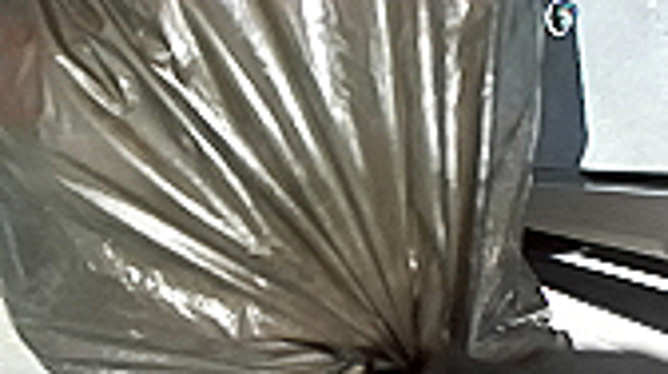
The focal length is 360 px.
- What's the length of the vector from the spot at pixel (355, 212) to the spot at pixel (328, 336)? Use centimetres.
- I get 4.8 cm.
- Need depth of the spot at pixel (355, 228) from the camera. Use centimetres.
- 13.2 cm or so.
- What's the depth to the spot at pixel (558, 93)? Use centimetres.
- Approximately 54.7 cm.
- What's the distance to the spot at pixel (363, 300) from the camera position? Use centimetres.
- Approximately 13.3 cm.
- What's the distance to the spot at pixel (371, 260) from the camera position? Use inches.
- Somewhere near 5.2 in.
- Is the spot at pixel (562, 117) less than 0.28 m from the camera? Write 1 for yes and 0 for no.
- 0
